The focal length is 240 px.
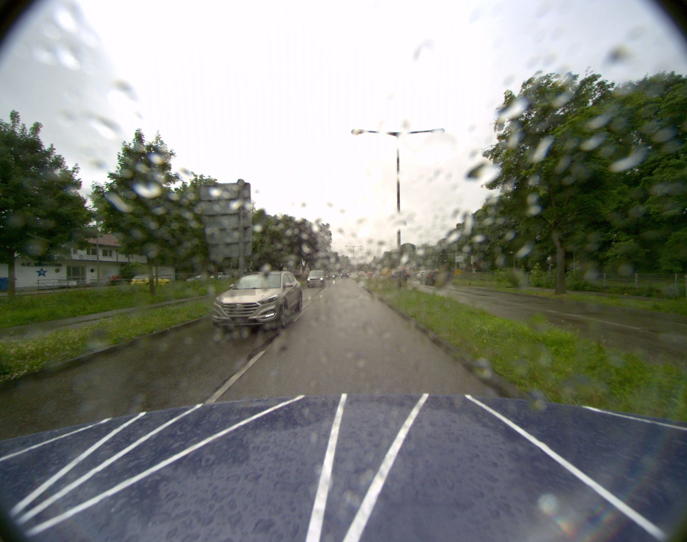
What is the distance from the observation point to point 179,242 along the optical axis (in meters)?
12.4

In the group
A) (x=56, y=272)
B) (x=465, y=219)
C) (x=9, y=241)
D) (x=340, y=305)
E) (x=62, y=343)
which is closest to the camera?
(x=62, y=343)

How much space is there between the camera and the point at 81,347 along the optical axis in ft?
16.3

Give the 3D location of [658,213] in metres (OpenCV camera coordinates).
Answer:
(29.74, -5.69, 22.87)

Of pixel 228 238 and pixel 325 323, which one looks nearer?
pixel 325 323

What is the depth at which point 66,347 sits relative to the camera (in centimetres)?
469

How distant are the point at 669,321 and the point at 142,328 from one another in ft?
55.8

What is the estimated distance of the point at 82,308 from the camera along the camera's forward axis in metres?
9.66

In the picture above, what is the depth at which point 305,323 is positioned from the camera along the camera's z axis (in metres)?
7.87

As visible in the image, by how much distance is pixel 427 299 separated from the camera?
1040 cm

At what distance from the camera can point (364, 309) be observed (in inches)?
399

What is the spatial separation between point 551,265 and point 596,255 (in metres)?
4.47

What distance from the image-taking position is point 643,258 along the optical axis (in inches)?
981

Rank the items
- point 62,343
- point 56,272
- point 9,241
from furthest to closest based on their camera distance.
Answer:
point 56,272 > point 9,241 > point 62,343

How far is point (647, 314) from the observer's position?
355 inches

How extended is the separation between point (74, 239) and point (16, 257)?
262 centimetres

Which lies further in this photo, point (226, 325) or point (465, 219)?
point (465, 219)

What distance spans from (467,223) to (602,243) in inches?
1504

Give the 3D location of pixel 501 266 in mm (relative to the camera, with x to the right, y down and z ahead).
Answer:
(29412, -1412, 45350)

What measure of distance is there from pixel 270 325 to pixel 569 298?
1563 cm

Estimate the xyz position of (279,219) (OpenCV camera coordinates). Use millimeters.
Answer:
(-14191, -11764, 52262)

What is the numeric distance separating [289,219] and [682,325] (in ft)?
172

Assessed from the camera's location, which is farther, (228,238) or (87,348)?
(228,238)
